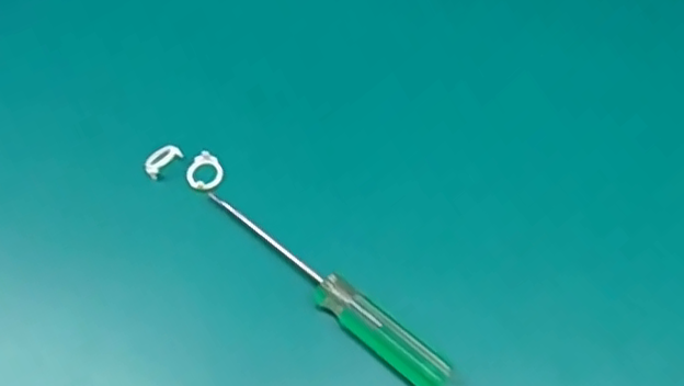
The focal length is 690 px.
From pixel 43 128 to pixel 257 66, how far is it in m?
0.131

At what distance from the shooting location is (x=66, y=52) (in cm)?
40.3

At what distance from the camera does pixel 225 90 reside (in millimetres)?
443

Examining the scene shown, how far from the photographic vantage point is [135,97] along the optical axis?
0.431 m

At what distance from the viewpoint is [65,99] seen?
1.338ft

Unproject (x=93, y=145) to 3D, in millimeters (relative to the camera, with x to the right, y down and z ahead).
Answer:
(-150, -29, 420)

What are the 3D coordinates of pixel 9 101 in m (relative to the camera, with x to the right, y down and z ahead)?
(-0.187, -0.051, 0.390)

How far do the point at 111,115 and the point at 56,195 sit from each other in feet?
0.193

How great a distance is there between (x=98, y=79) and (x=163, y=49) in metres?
0.045

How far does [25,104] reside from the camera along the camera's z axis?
15.79 inches

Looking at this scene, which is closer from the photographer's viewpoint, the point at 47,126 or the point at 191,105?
the point at 47,126

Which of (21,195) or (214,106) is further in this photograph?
(214,106)

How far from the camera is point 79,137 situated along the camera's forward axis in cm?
41.7

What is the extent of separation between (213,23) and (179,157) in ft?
0.539

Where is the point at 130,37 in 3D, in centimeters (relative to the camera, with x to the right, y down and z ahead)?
(-12.8, -9.4, 42.3)

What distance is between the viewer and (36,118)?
0.400 m

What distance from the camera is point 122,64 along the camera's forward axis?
425mm

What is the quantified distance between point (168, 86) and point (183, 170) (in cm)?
16.3

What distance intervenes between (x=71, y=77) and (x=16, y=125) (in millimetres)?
41

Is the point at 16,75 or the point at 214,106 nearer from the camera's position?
the point at 16,75

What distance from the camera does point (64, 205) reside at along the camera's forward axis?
0.404 meters
